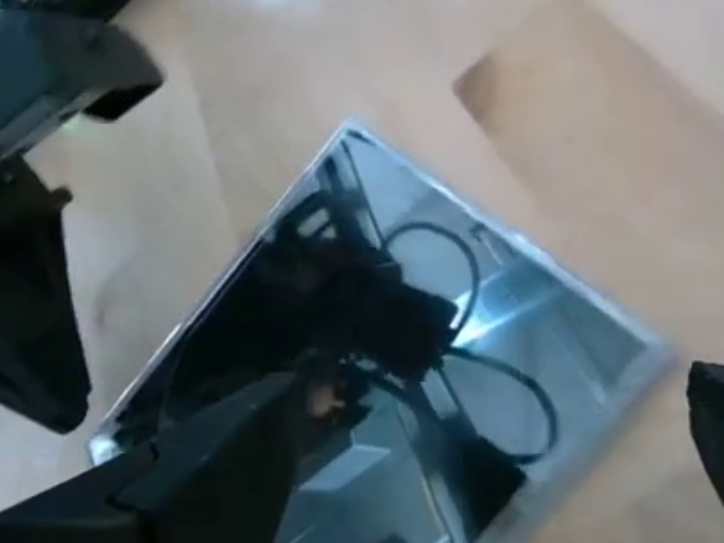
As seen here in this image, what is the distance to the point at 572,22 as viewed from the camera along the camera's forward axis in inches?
6.34

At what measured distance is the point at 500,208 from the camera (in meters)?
0.15

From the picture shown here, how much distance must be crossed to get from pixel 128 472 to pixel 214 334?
132 mm

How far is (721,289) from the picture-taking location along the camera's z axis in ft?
0.36

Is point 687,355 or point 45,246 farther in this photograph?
point 45,246

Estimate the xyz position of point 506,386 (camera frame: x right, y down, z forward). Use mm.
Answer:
(34, 27, 132)

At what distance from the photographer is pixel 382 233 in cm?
17.3

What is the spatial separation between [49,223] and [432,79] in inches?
5.52

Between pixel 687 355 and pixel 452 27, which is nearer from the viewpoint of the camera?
pixel 687 355

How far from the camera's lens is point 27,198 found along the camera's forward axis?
8.24 inches

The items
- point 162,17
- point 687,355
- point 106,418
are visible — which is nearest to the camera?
point 687,355

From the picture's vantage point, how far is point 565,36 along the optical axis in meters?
0.16

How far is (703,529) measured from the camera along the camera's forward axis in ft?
0.32

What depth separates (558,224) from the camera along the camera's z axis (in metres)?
0.14

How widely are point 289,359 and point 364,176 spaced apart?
2.43 inches

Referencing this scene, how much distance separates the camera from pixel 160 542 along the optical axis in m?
0.07

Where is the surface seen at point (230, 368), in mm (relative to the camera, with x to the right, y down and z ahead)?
(-41, 31, 190)

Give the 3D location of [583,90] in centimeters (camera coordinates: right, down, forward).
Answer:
(5.9, -4.9, 15.0)

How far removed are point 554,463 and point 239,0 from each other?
25.8 cm

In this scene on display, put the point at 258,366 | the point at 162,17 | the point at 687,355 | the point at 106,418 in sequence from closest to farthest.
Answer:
the point at 687,355
the point at 258,366
the point at 106,418
the point at 162,17

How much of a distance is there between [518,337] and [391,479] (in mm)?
46

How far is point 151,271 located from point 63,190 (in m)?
0.04

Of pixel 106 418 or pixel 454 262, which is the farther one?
pixel 106 418
